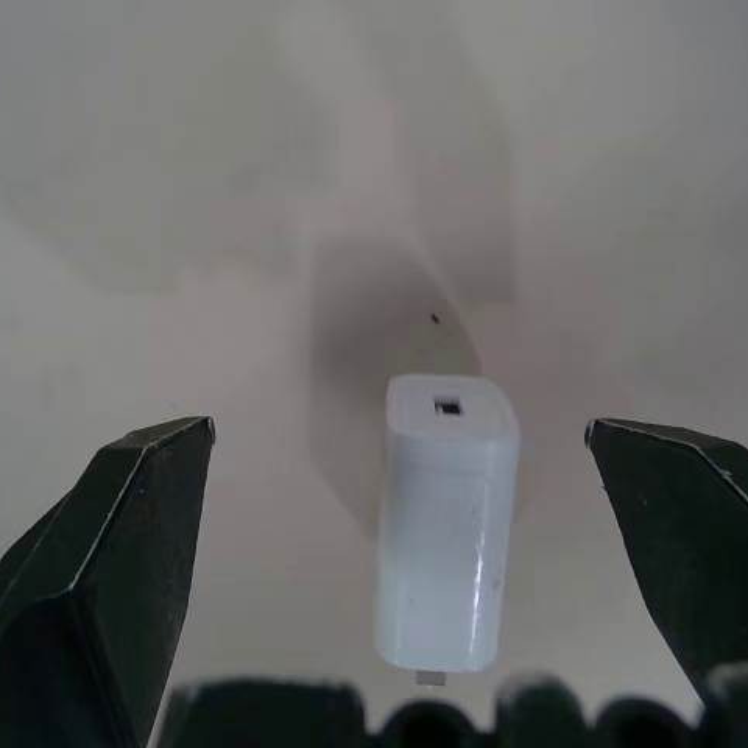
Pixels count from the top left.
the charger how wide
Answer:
0.02 m
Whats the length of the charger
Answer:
0.06 m
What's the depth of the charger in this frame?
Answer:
0.11 m
